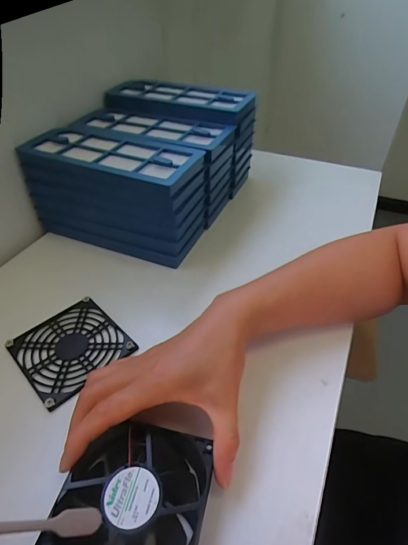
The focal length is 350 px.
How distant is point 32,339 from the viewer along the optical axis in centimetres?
33.8

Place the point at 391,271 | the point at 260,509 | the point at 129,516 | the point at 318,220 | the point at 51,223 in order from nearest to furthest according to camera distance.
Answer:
the point at 129,516
the point at 260,509
the point at 391,271
the point at 51,223
the point at 318,220

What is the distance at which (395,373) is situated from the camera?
0.546 meters

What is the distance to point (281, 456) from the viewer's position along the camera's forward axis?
0.269 meters

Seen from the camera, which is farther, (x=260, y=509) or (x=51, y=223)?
(x=51, y=223)

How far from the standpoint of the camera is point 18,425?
0.316m

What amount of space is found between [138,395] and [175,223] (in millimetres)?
193

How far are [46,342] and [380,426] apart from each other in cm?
51.5

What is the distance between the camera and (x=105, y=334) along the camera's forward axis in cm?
34.6

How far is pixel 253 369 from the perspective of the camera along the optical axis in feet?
1.030

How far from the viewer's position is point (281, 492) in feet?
0.816

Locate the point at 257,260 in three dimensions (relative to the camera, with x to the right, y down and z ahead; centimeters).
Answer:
(11.7, -2.6, 76.6)

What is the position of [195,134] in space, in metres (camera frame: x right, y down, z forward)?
(-0.010, -0.173, 0.436)

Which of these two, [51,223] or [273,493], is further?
[51,223]

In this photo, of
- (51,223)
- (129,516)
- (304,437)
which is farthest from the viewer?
(51,223)

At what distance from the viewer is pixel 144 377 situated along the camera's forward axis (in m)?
0.252

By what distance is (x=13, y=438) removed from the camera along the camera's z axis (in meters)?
0.309

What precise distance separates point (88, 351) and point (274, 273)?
193mm

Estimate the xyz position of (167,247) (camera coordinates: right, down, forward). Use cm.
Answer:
(-4.2, -3.0, 40.4)

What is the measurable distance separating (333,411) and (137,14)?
22.83 inches

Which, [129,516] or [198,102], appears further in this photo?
[198,102]

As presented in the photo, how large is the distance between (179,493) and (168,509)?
2.3 cm

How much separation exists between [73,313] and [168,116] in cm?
29.9
